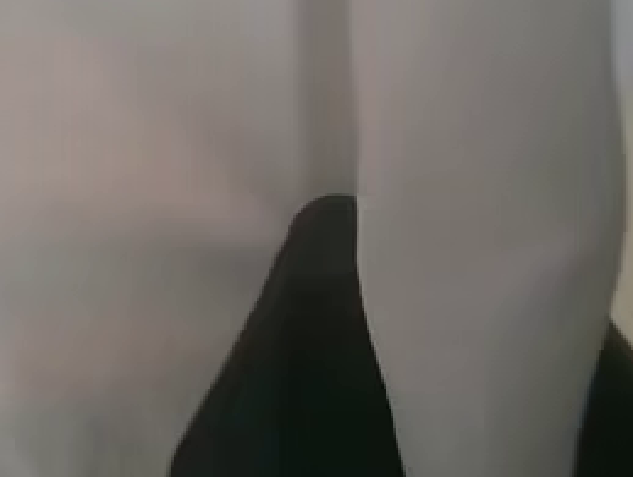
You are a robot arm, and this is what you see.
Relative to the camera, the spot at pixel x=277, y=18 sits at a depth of 90 mm.
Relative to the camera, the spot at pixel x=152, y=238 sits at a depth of 90 mm.
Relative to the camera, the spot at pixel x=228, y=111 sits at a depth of 90 mm.
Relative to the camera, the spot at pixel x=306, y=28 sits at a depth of 89 mm.
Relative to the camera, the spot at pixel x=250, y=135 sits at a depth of 90 mm.
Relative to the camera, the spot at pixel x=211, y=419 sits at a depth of 63 mm.
